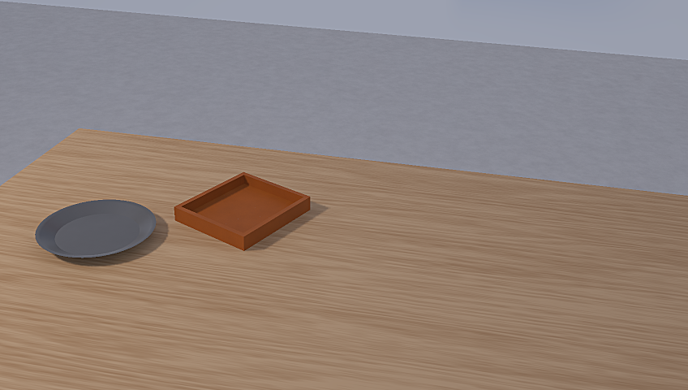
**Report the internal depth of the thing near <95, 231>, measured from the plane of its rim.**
1.0cm

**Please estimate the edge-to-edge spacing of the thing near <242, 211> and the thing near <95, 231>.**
2.5cm

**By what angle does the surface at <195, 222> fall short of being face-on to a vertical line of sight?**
90 deg

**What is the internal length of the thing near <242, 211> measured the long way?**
11.7cm

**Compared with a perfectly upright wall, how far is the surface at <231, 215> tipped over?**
90 deg

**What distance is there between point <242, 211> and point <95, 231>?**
18.0cm

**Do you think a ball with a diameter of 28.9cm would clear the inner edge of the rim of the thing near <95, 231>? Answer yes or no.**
No

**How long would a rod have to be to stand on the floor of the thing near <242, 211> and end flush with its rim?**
1.4cm

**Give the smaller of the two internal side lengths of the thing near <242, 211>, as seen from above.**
10.4cm

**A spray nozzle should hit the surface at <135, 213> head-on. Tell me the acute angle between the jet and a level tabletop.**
61 deg

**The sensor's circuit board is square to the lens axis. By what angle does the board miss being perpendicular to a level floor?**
28 deg

